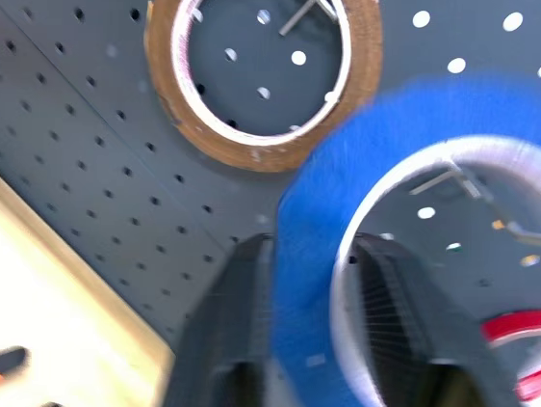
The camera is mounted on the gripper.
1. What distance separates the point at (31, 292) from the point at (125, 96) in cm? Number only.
15.1
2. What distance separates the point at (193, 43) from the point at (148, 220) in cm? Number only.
11.1
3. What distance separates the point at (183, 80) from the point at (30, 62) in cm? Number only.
10.5
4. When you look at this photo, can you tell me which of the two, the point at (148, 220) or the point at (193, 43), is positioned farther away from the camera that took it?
point at (148, 220)
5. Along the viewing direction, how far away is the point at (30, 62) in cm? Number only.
22.1
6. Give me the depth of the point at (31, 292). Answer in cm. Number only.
25.5
